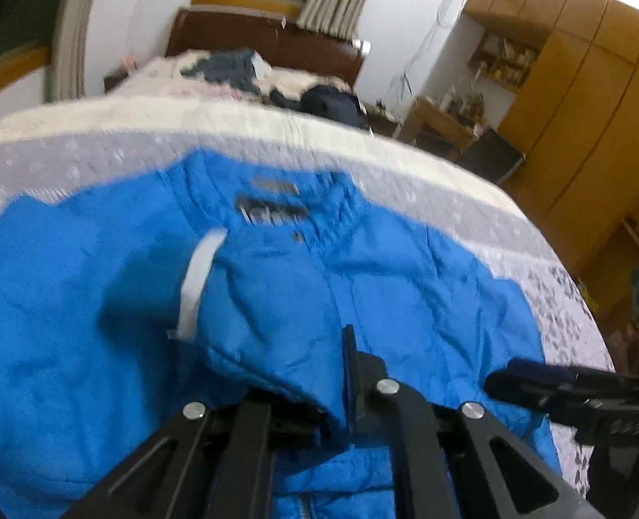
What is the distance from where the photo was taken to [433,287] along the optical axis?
0.232m

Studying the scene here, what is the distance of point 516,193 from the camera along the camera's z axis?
1388 mm

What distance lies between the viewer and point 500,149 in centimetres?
142.8

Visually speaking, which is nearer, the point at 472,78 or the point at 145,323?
the point at 145,323

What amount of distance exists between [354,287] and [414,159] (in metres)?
0.427

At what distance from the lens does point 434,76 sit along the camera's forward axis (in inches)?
88.60

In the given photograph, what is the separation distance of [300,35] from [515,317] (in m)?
2.610

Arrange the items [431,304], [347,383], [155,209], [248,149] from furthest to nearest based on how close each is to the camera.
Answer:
[248,149] → [431,304] → [155,209] → [347,383]

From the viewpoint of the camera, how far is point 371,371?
8.8cm

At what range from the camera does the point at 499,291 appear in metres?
0.231

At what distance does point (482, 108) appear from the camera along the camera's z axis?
219.3 centimetres

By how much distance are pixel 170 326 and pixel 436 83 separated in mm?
3173

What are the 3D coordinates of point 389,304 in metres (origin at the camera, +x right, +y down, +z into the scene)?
(0.055, 0.036, 0.210)

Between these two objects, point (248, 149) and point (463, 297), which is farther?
point (248, 149)

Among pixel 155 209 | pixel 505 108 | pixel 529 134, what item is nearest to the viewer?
pixel 155 209

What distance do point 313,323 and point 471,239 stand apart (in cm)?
35.9

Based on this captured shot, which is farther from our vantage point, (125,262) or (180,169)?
(180,169)

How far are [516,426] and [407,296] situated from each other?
149 mm

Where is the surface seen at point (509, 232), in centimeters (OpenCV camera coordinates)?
(38.0, -5.8, 45.6)

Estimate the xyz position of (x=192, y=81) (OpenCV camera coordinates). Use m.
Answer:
(-0.861, -1.185, 1.410)

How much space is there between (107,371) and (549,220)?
5.900ft

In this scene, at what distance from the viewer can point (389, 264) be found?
0.236 metres

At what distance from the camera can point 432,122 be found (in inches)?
86.15
